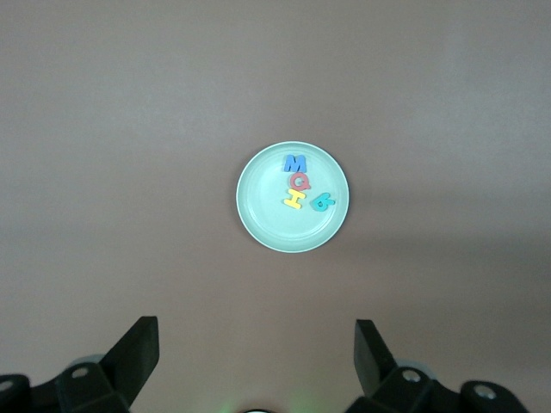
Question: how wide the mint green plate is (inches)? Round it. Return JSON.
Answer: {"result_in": 8}

